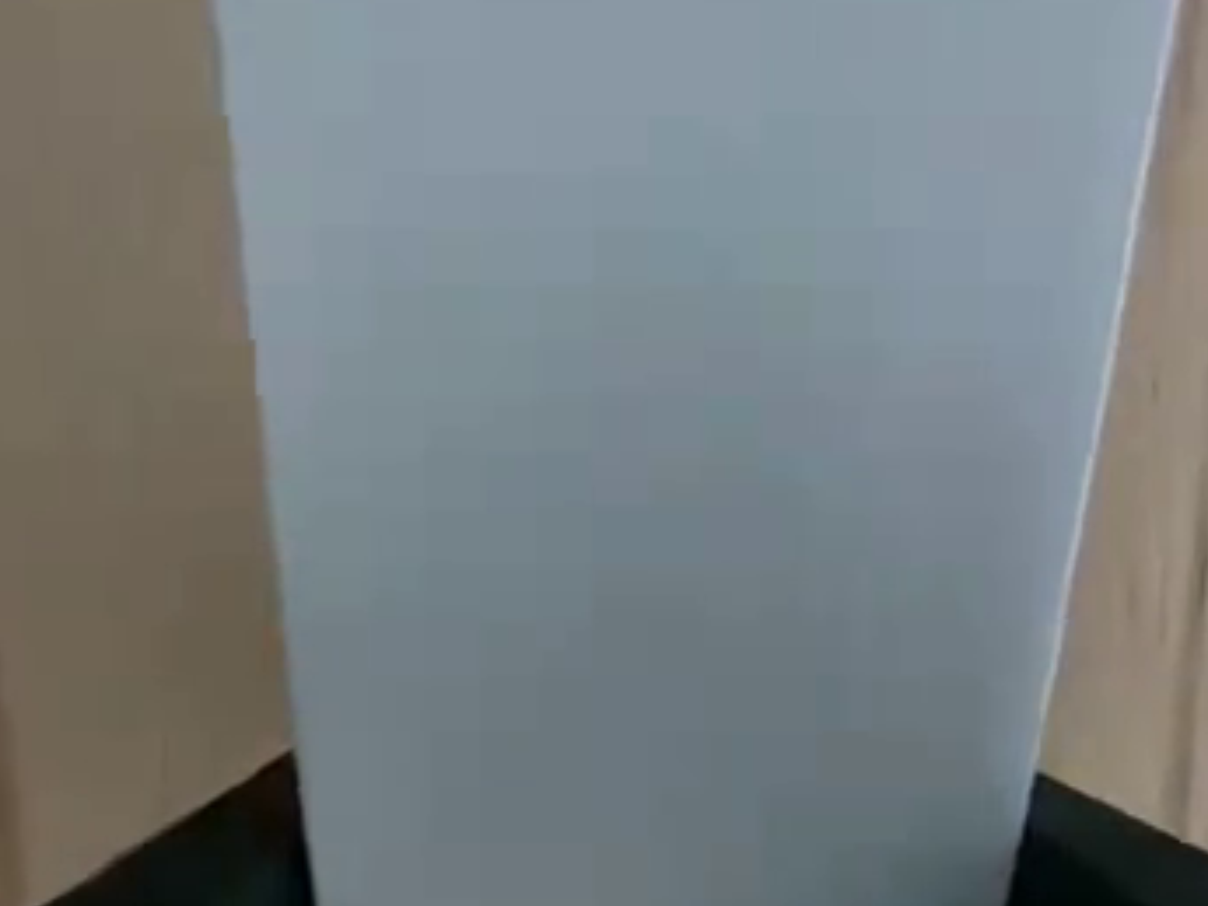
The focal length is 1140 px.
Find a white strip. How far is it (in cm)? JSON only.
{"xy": [688, 197], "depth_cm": 5.9}
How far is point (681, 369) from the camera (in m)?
0.063
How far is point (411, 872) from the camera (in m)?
0.076
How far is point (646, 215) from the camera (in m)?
0.059
